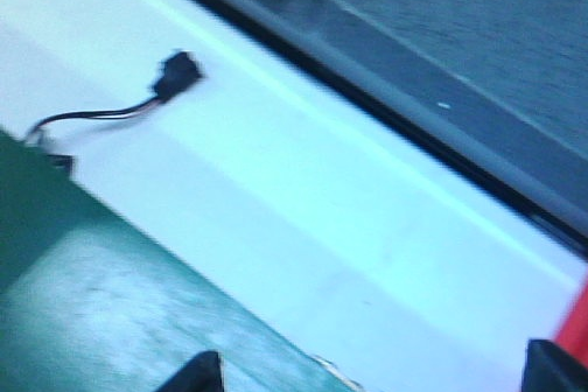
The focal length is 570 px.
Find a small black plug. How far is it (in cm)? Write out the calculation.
Pixel: (182, 74)
Opposite edges: (153, 90), (195, 62)
Apparent size = √((195 − 153)² + (90 − 62)²) = 50 px
Actual size ≈ 3.4 cm
Distance = focal length × actual size ÷ apparent size = 570 × 3.4 ÷ 50 = 38.8 cm
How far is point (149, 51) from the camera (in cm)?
41.8
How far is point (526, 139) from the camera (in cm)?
32.8
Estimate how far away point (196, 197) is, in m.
0.37
